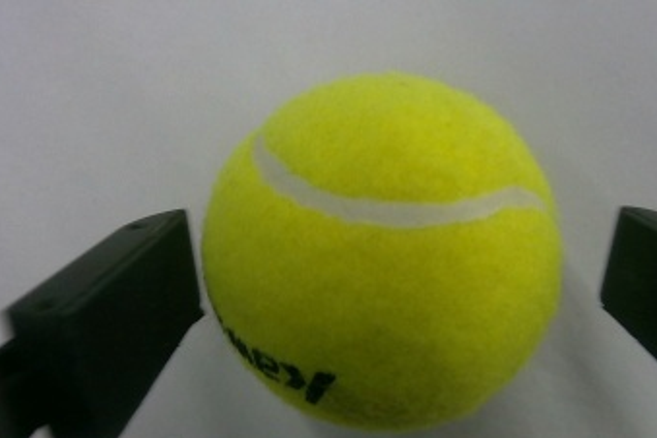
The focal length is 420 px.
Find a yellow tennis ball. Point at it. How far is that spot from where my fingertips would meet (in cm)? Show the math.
Where the fingertips would meet: pixel (402, 264), depth ≈ 11.2 cm
Yellow tennis ball: pixel (380, 252), depth ≈ 5.7 cm
Forward = object depth - fingertip depth = 5.7 - 11.2 = -5.5 cm
Right of the fingertips ≈ -0.7 cm
Down from the fingertips ≈ -0.6 cm
Total distance = √(forward² + right² + down²) = √((-5.5)² + (-0.7)² + (-0.6)²) = 5.6 cm
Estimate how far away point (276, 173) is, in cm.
6.3
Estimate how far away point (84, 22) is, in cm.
12.4
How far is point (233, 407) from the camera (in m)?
0.12
